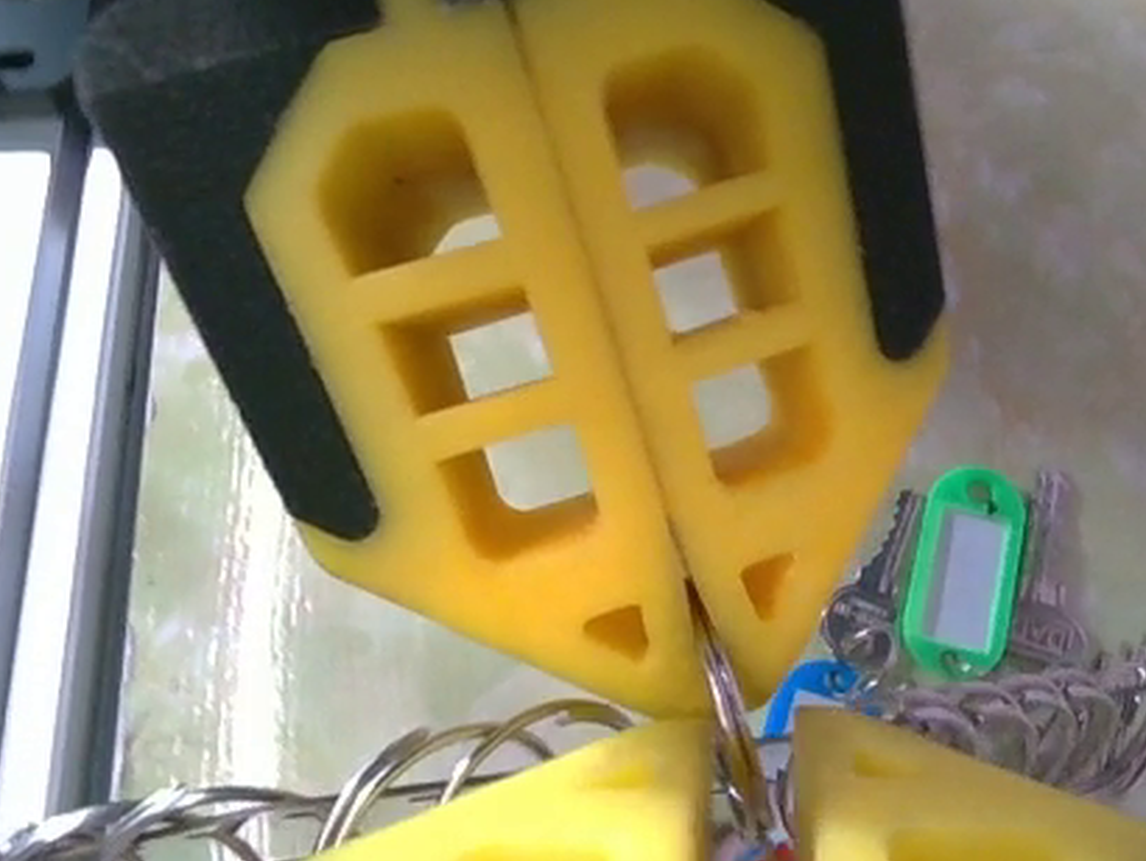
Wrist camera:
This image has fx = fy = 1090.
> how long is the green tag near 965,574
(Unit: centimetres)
Around 4.3 cm
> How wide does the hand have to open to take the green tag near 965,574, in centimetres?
Around 2.2 cm
